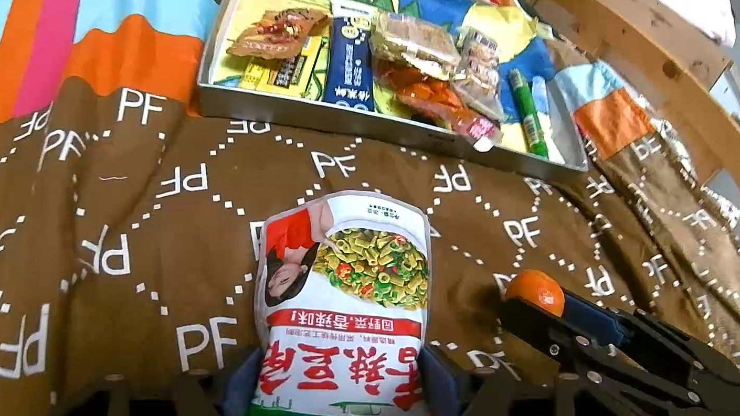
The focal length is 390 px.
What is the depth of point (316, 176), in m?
0.251
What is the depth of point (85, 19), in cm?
22.7
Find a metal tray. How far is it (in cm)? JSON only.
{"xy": [220, 100], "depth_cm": 25.0}
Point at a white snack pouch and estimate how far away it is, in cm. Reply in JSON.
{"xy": [342, 276], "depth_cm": 16.1}
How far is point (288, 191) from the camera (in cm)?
23.7
